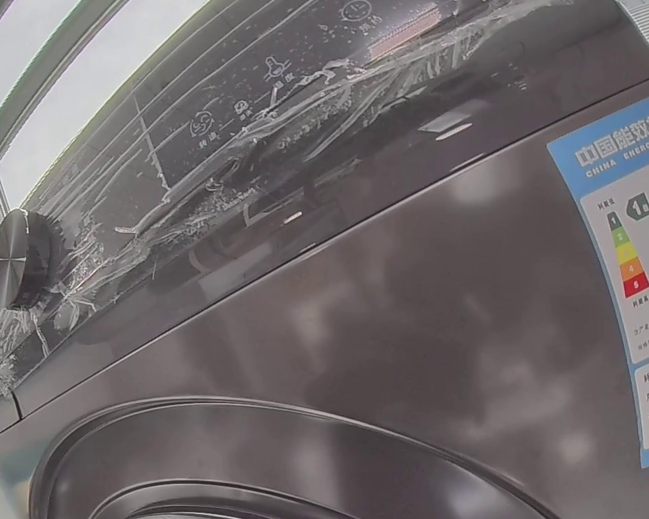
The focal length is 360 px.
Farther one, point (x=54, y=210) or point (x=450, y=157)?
point (x=54, y=210)
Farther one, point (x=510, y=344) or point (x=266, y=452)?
point (x=266, y=452)
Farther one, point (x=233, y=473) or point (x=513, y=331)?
point (x=233, y=473)
